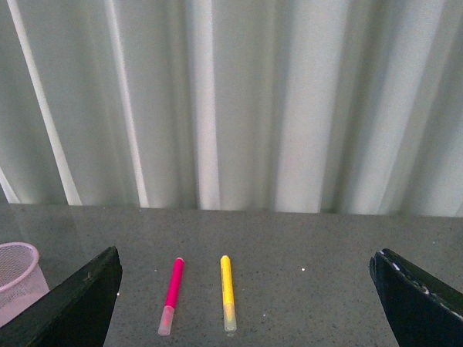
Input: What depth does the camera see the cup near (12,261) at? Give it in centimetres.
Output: About 39.8 centimeters.
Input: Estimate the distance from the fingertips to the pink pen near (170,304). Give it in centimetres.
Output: About 36.2 centimeters.
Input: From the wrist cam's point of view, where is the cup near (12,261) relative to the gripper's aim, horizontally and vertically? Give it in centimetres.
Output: Left by 27.5 centimeters, down by 21.3 centimeters.
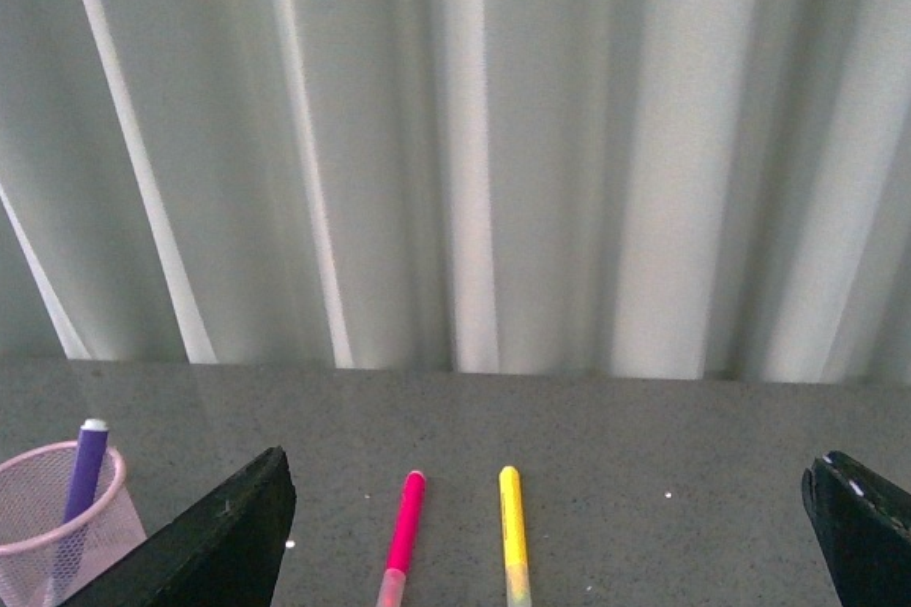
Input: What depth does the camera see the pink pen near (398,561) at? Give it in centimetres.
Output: About 42.9 centimeters.
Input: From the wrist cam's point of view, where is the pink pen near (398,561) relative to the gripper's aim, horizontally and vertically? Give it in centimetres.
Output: Left by 7.0 centimeters, down by 28.3 centimeters.
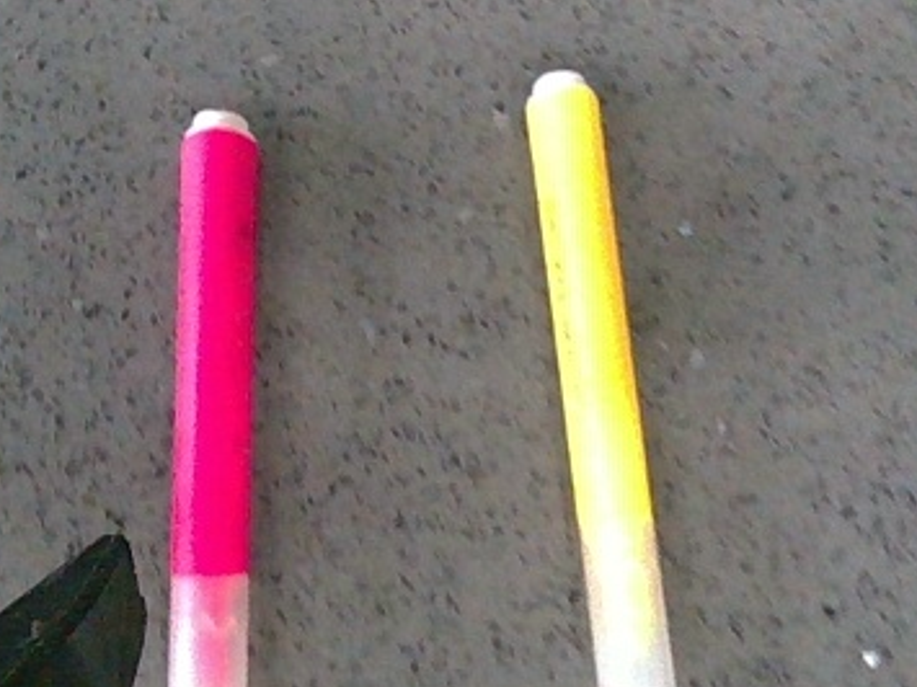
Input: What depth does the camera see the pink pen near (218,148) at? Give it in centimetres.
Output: About 21.1 centimeters.
